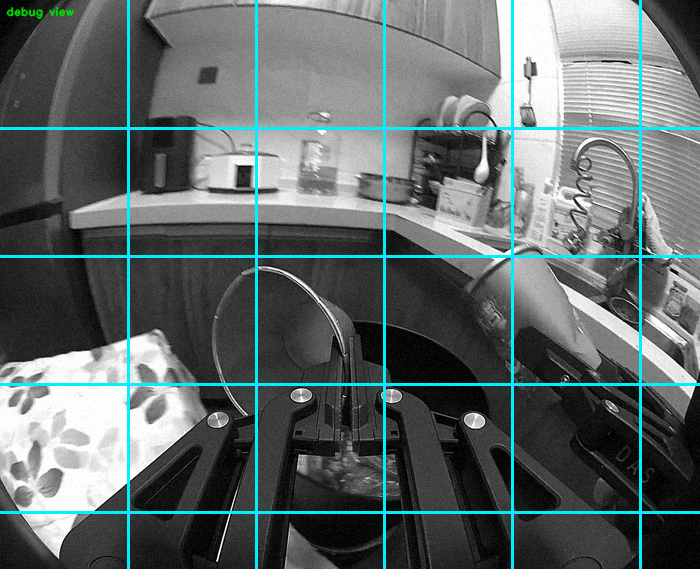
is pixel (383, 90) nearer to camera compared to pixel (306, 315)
no
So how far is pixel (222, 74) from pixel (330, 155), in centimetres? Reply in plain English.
Around 67.1 centimeters.
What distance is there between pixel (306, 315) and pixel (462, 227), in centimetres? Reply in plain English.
They're about 65.2 centimeters apart.
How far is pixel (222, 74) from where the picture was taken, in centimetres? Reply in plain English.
83.5 centimeters.
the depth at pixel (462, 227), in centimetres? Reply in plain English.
69.0 centimeters or so.
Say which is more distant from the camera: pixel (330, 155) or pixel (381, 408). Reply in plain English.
It would be pixel (330, 155).
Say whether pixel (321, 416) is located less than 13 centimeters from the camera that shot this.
yes
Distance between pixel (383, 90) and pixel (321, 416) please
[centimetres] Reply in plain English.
139.2 centimeters
